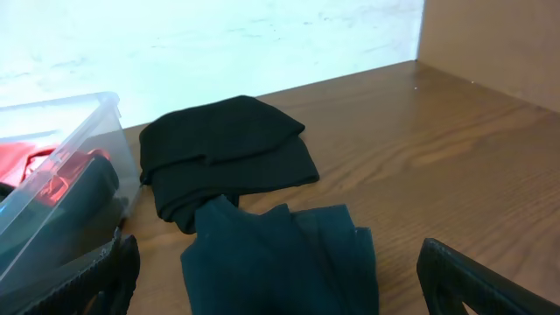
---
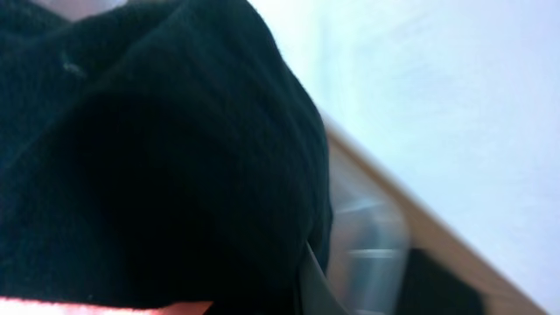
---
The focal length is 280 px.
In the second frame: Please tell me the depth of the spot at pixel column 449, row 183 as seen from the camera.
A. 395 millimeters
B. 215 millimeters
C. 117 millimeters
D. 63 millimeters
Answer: A. 395 millimeters
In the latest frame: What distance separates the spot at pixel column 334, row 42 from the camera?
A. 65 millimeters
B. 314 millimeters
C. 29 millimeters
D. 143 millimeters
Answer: B. 314 millimeters
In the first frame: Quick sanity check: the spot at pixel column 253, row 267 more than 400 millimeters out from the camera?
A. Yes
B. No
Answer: B. No
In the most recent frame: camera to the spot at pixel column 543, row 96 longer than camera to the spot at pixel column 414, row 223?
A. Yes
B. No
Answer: B. No
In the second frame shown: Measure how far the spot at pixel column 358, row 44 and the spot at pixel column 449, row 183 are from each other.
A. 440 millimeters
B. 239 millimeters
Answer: B. 239 millimeters
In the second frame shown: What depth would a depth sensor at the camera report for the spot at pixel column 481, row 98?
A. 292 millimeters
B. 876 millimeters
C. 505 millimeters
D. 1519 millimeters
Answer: A. 292 millimeters
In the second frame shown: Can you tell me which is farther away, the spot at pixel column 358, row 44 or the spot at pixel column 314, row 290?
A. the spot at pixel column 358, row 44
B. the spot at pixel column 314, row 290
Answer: A. the spot at pixel column 358, row 44
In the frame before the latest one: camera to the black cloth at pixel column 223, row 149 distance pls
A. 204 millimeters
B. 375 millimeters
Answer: B. 375 millimeters
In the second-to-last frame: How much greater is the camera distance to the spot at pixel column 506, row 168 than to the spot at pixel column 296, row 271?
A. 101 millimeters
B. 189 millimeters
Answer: A. 101 millimeters
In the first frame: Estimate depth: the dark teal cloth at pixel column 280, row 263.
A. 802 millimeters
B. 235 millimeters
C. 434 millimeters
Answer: B. 235 millimeters
